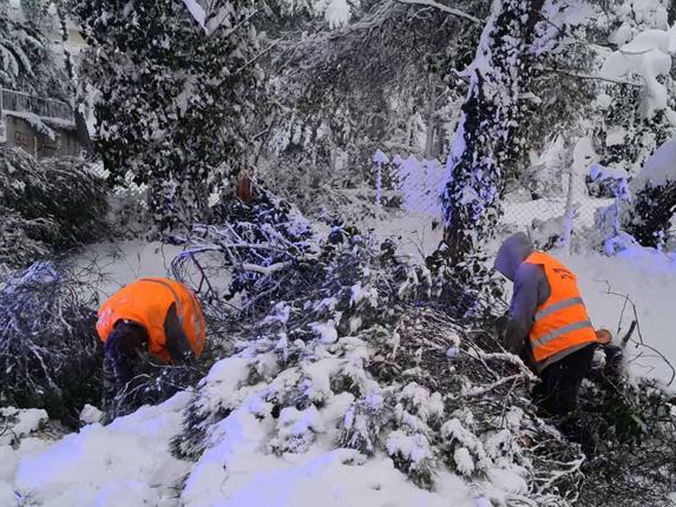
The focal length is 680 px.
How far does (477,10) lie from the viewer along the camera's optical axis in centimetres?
837

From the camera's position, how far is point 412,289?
4090 millimetres

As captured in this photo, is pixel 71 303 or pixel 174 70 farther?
pixel 174 70

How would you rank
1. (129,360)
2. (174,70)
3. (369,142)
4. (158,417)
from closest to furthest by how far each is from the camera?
(158,417), (129,360), (174,70), (369,142)

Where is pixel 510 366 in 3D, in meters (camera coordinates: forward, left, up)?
(3.71, -0.96, -0.63)

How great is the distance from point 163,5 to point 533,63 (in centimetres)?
427

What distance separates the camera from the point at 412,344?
355cm

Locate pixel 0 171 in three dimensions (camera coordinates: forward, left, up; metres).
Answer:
(8.19, 3.95, 0.96)

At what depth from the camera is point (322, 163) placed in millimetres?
14221

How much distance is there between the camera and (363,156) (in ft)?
49.5

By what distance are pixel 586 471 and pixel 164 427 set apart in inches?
84.8

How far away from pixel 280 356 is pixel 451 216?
4.37 m

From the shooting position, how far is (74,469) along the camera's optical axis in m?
2.76

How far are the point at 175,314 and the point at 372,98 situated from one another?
20.9ft

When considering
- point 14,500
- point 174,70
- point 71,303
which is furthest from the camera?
point 174,70

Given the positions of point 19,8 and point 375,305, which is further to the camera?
point 19,8

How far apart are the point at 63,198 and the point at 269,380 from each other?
6356mm

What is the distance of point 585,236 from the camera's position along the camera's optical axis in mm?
8879

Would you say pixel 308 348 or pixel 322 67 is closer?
pixel 308 348

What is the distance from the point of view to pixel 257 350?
133 inches

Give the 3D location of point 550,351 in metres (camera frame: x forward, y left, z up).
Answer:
(3.68, -1.17, -0.54)

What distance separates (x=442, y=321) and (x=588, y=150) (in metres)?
8.10

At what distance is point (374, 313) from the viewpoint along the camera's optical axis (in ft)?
12.0
